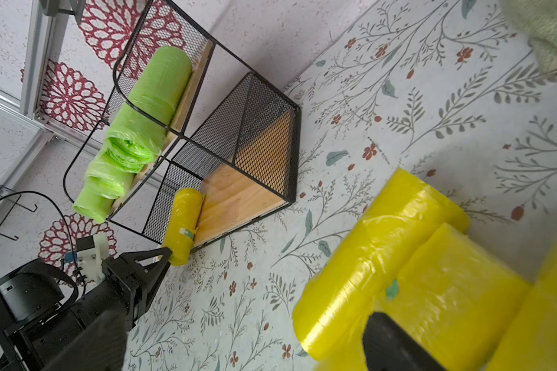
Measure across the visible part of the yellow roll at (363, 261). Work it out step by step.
Physical span ≈ 13.3 cm
Edge pixels: (293, 325), (439, 192)
Span in the image = √((439 - 293)² + (325 - 192)²) = 197 px
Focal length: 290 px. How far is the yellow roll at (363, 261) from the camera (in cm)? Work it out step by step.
Distance from the camera = focal length × physical span / span in the image = 290 × 13.3 / 197 = 19.6 cm
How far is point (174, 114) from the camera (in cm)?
34.0
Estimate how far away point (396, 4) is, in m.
0.38
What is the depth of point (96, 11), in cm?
54.9
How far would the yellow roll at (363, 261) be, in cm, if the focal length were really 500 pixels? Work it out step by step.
Distance from the camera = focal length × physical span / span in the image = 500 × 13.3 / 197 = 33.8 cm
